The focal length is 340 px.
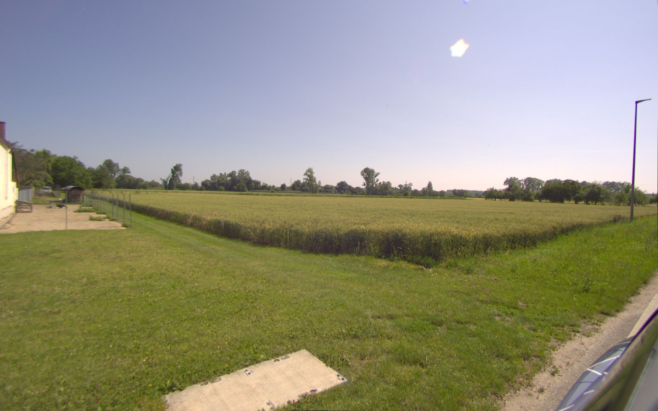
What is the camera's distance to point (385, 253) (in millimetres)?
8791

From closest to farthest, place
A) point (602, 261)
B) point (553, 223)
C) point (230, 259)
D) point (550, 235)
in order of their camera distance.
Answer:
1. point (602, 261)
2. point (230, 259)
3. point (550, 235)
4. point (553, 223)

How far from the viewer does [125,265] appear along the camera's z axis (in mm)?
7952

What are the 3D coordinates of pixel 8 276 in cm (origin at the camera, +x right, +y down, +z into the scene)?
(-611, 139, 656)

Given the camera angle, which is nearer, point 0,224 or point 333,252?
point 333,252

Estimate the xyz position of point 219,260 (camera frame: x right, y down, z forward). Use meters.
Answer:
(-2.77, 1.50, 8.94)

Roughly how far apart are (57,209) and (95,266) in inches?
1229

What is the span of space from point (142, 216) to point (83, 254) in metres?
19.3

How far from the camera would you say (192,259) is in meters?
9.00

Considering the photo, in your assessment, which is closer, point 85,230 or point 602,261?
point 602,261

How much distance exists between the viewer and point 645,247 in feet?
31.7

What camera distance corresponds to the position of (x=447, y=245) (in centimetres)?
783

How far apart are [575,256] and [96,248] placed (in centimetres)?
1307

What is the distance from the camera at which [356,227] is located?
9.77 meters

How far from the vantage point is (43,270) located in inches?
283

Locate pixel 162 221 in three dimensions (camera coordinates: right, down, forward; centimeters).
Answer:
(-1134, 133, 2382)

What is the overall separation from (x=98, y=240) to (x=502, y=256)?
13652 mm

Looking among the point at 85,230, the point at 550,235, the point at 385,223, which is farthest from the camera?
the point at 85,230

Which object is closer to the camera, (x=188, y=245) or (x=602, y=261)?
(x=602, y=261)

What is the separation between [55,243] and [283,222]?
304 inches

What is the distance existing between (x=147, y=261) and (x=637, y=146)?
29.3 metres

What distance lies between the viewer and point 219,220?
17157mm

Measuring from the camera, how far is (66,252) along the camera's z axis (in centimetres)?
975
